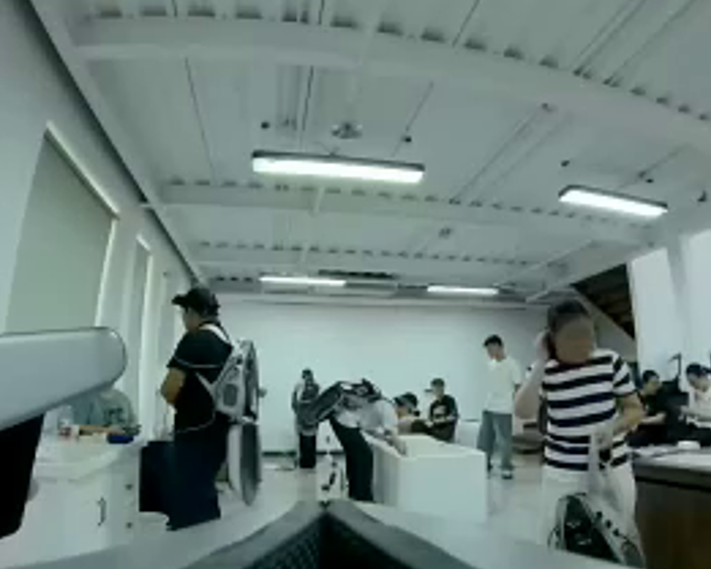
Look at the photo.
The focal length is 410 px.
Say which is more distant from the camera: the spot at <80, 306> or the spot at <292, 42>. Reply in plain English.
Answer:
Of the spot at <80, 306> and the spot at <292, 42>, the more distant from the viewpoint is the spot at <80, 306>.
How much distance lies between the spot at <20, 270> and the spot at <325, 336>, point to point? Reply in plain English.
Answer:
The estimated distance from the spot at <325, 336> to the spot at <20, 270> is 3.62 meters.
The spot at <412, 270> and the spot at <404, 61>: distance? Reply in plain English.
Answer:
A string stretched from the spot at <412, 270> to the spot at <404, 61> would measure 3.33 meters.
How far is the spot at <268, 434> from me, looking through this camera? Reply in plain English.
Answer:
The spot at <268, 434> appears at a camera distance of 5.01 meters.
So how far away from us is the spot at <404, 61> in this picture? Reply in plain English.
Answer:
The depth of the spot at <404, 61> is 1.99 meters.
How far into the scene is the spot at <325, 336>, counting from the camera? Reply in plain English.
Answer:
From where the picture was taken, the spot at <325, 336> is about 5.13 meters away.
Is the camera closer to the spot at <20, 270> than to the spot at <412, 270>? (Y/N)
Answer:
Y
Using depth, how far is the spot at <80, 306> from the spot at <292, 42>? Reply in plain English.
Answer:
Measured point to point, the spot at <80, 306> and the spot at <292, 42> are 2.42 meters apart.
